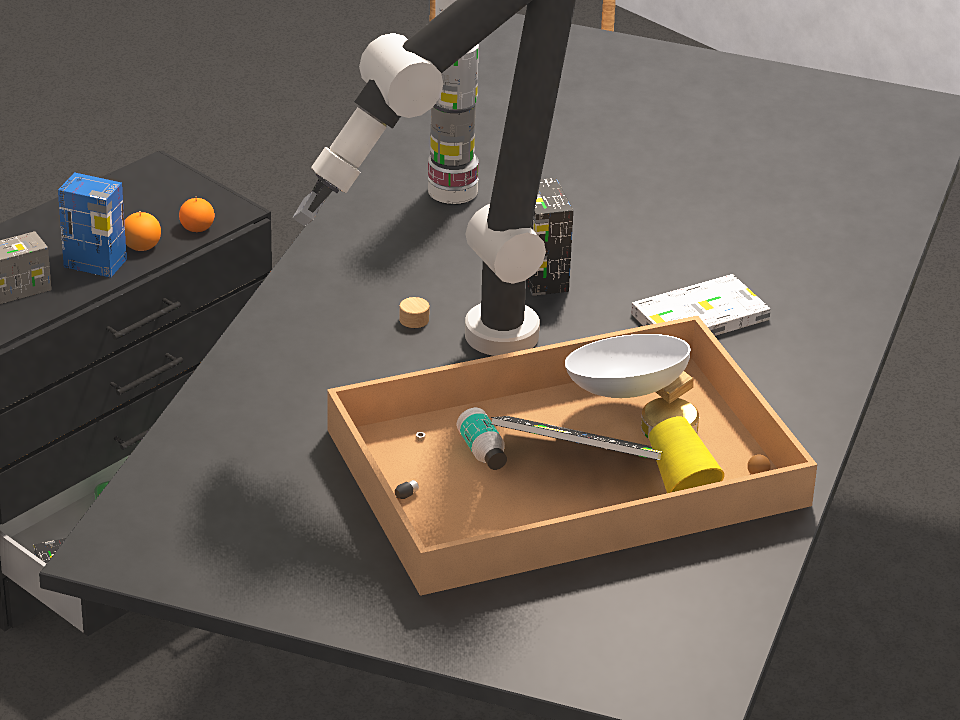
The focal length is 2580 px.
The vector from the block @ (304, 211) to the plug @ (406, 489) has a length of 1.4 feet.
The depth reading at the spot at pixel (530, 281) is 13.6 feet.
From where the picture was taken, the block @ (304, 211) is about 12.2 feet away.
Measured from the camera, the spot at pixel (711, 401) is 12.8 feet away.
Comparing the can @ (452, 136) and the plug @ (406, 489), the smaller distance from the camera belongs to the plug.
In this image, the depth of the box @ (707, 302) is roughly 13.5 feet.
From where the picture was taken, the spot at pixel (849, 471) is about 17.2 feet away.
